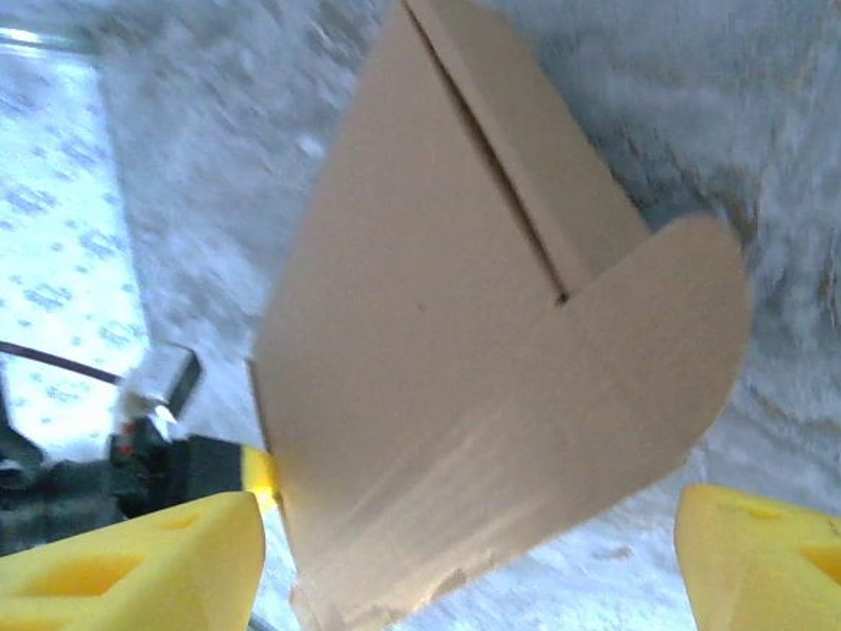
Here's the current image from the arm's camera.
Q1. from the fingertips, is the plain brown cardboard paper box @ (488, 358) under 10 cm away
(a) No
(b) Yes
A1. b

